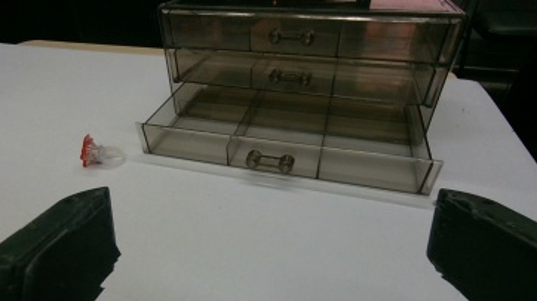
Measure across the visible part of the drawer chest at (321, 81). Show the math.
Physical span ≈ 23.4 cm
Endpoints: (166, 58), (437, 99)
Apparent span = √((437 - 166)² + (99 - 58)²) = 274 px
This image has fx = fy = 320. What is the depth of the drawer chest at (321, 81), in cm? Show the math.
Depth = focal length · physical span / apparent span = 320 · 23.4 / 274 = 27.3 cm
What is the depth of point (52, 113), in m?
0.353
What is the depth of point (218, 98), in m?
0.362
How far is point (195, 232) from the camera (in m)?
0.208
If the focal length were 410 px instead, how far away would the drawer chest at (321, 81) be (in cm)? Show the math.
Depth = focal length · physical span / apparent span = 410 · 23.4 / 274 = 35.0 cm
